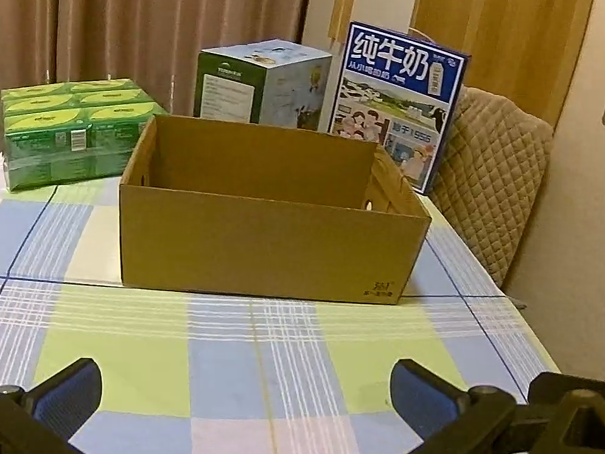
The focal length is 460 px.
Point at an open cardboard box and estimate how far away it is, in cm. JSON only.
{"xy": [264, 236], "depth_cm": 46.8}
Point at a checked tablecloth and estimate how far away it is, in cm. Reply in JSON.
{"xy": [258, 364], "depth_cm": 43.6}
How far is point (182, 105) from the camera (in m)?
1.619
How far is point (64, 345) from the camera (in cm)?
41.6
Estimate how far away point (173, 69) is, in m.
1.537
